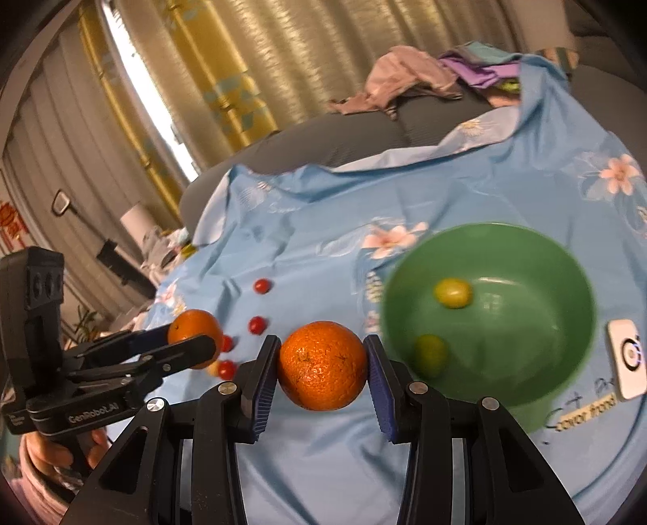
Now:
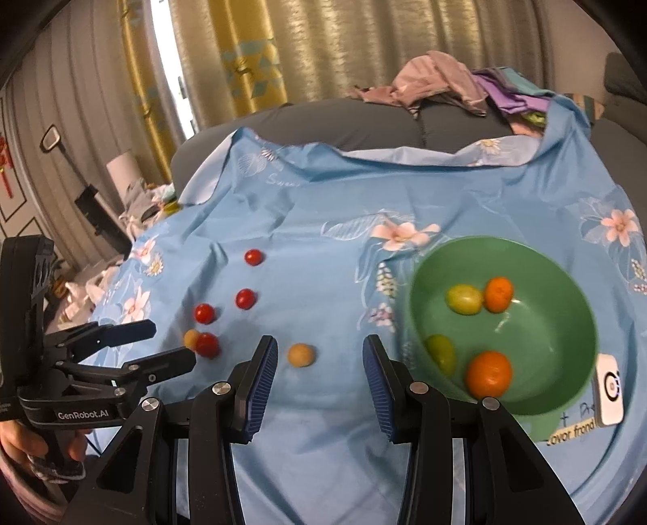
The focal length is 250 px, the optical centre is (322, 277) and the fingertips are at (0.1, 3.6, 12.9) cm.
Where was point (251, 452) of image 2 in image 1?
[266, 457]
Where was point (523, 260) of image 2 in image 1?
[508, 240]
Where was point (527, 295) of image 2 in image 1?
[521, 276]
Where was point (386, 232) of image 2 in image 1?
[375, 241]
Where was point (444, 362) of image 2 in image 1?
[436, 361]
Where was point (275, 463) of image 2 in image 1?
[287, 466]
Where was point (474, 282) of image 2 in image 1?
[460, 273]
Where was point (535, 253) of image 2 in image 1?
[521, 229]
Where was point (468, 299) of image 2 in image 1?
[455, 293]
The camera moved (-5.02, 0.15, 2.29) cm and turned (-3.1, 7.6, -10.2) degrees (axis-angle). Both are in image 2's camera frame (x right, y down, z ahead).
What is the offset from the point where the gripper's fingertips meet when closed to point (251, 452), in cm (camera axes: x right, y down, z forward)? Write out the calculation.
Match in image 1: (266, 457)
Lens distortion: too large to triangulate
Depth: about 17.3 cm
Right of the camera: about -6.2 cm
Down from the camera: about 15.4 cm
From the fingertips = (right, down, depth) - fingertips = (-6.2, 15.4, 17.3) - (0.1, 3.6, 12.9) = (-6.3, 11.8, 4.4) cm
Between the fingers? no
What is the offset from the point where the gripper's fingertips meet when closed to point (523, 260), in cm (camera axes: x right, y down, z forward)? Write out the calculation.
Match in image 1: (508, 240)
Lens distortion: too large to triangulate
Depth: about 21.6 cm
Right of the camera: about 23.1 cm
Down from the camera: about -1.9 cm
From the fingertips = (right, down, depth) - fingertips = (23.1, -1.9, 21.6) - (0.1, 3.6, 12.9) = (23.0, -5.5, 8.7) cm
Between the fingers? no
